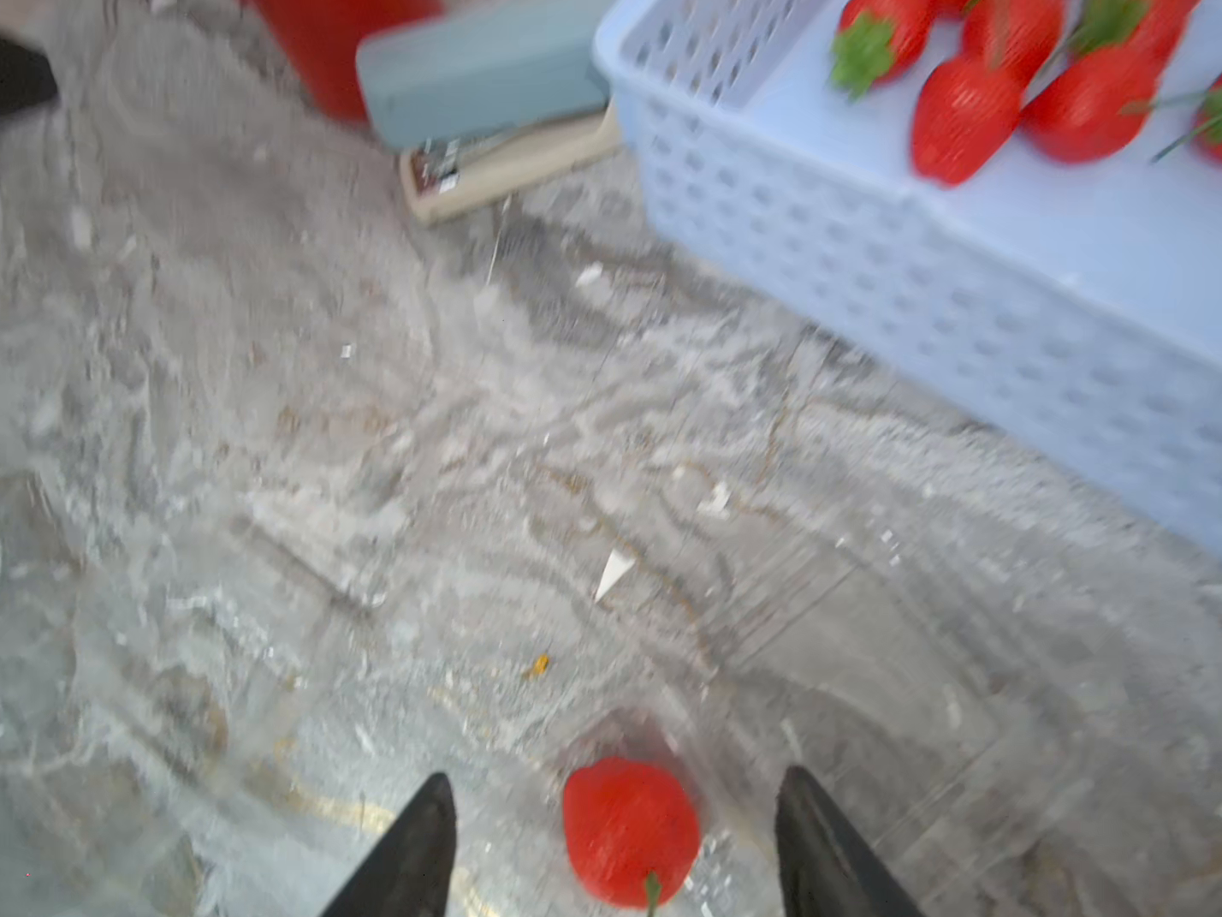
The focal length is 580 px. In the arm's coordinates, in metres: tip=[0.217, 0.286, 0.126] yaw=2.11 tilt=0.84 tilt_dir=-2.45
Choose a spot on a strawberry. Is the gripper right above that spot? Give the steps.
Strawberry: pixel (628, 824)
Where the gripper would land: (679, 755)
Error right in the image ≈ -0.013 m
Error up in the image ≈ -0.016 m
Image right, in the arm's axes = (cos(yaw), sin(yaw)) = (cos(2.11), sin(2.11)) = (-0.513, 0.858)
Image up, in the arm's axes = (-sin(yaw), cos(yaw)) = (-0.858, -0.513)
Move = error right × image right + error up × image up = -0.013 × (-0.513, 0.858) + (-0.016) × (-0.858, -0.513) = (0.020, -0.003) m
New position = tip + move = (0.217, 0.286) + (0.020, -0.003) = (0.237, 0.283) m
Length of the move = √(0.020² + (-0.003)²) = 0.02022 m
Lined up (within 0.02 m)? 0.02022 ≥ 0.02, so no
